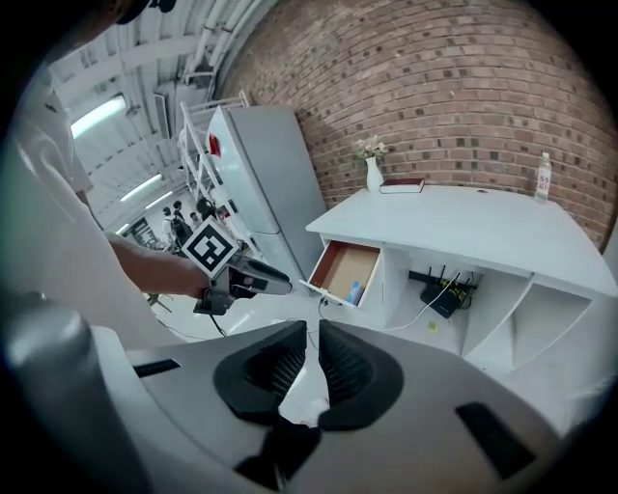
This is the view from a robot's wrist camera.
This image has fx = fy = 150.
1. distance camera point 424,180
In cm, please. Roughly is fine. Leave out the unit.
72
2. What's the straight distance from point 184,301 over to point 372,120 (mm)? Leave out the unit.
3462
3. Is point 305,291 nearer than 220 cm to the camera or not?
yes
